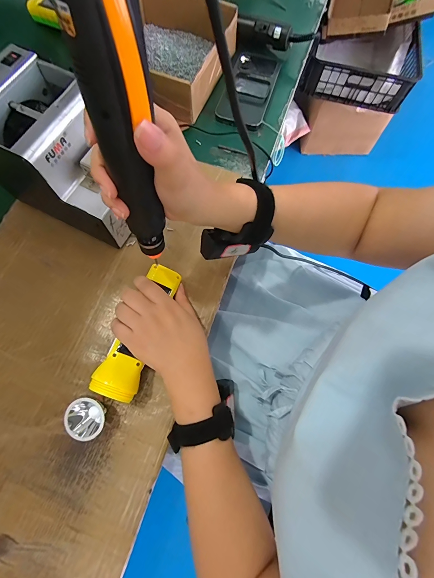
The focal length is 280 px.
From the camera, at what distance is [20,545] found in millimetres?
294

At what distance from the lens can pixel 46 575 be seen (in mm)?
288

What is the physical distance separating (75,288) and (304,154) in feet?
4.34

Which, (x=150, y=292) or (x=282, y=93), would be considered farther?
(x=282, y=93)

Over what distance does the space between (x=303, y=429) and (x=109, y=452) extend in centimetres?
23.7

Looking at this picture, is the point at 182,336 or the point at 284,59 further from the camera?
the point at 284,59

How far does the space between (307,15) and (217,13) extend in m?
0.64

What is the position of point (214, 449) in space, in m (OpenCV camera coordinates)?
(-0.003, 0.167, 0.294)

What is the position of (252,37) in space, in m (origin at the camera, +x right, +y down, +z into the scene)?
(0.064, -0.449, 0.504)

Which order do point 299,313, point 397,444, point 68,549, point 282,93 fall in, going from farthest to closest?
point 282,93
point 299,313
point 68,549
point 397,444

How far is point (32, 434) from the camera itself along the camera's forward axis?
32.6 cm

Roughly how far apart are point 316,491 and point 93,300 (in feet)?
1.08

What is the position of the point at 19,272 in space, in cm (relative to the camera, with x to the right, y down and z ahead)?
(-27.2, -2.3, 38.8)

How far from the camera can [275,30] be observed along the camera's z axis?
49.0 cm

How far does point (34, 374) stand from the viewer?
348 mm

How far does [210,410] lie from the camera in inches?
11.73

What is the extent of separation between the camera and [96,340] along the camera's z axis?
0.36 meters

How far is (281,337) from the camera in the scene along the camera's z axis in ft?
1.34

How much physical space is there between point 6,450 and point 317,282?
477mm

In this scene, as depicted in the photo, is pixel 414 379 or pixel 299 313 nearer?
pixel 414 379

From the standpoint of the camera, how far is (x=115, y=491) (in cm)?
31.2

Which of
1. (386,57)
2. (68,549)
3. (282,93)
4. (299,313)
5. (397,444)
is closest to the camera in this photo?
(397,444)

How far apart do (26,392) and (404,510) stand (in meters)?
0.38
